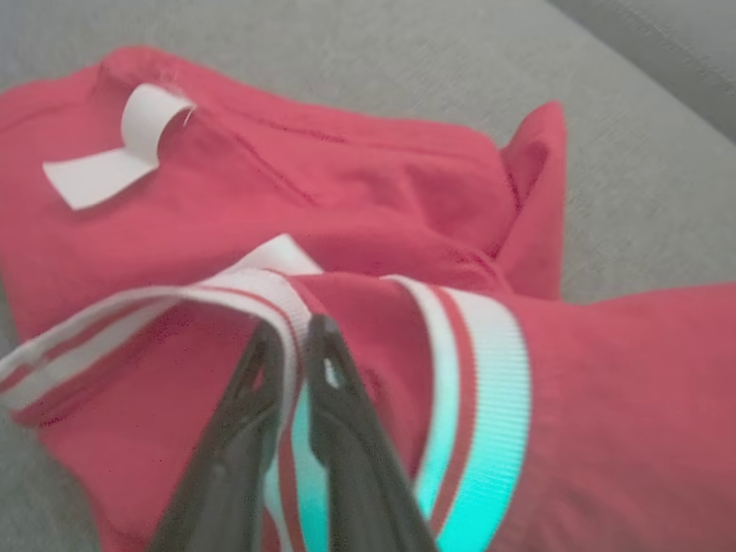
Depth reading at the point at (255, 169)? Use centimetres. About 17.8 cm
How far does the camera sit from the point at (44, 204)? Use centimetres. About 16.5 cm
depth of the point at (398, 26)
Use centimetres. About 30.2 cm
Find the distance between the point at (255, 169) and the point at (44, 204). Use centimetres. About 8.5 cm
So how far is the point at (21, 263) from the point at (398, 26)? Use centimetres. About 25.8 cm
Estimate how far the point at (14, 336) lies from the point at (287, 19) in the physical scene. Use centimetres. About 23.0 cm
